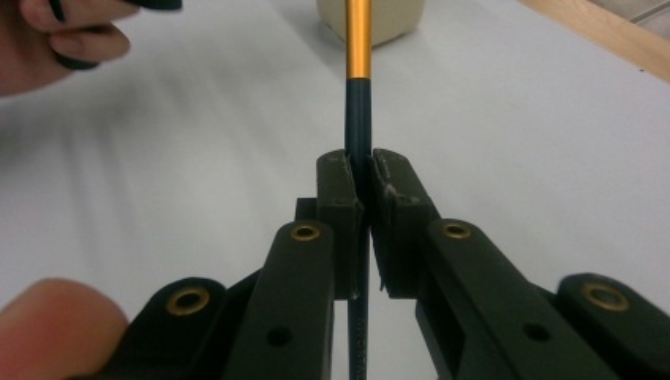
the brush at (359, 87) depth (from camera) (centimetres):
8.8
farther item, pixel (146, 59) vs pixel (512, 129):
pixel (146, 59)
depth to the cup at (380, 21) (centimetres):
28.5
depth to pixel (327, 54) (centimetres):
31.0
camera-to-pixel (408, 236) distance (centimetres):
7.6
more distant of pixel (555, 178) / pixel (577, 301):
pixel (555, 178)
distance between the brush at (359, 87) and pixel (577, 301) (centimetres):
6.4
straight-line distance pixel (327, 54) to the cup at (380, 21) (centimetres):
5.4
